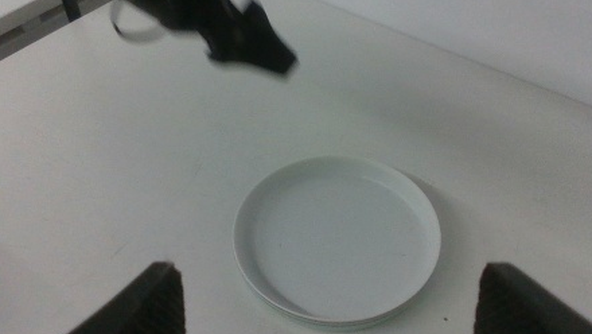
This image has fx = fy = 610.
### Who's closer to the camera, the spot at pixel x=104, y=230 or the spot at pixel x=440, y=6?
the spot at pixel x=104, y=230

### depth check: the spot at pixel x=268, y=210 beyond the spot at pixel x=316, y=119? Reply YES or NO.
NO

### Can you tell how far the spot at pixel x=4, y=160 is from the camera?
0.660 m

